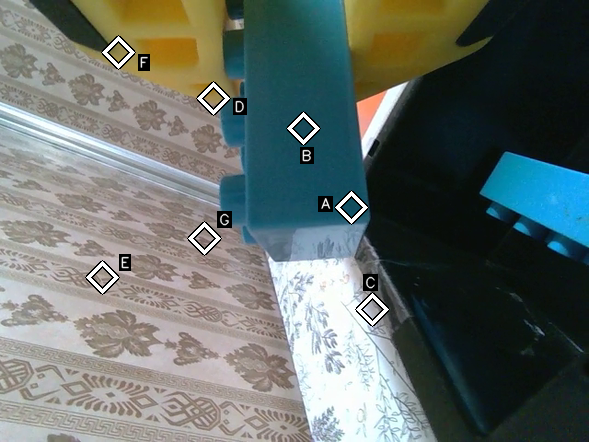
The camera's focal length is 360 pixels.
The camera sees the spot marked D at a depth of 8.4 cm.
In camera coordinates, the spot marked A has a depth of 5.7 cm.
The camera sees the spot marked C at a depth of 24.8 cm.
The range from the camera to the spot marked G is 61.6 cm.
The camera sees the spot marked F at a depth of 6.4 cm.
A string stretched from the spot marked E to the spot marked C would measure 29.5 cm.
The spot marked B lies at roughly 6.2 cm from the camera.
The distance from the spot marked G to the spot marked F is 56.9 cm.
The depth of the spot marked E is 38.6 cm.
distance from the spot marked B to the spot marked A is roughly 1.6 cm
